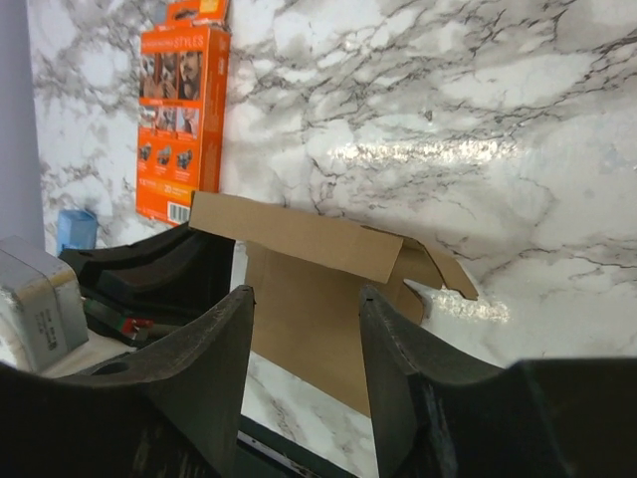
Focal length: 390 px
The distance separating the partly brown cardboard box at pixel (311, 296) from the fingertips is 6 in.
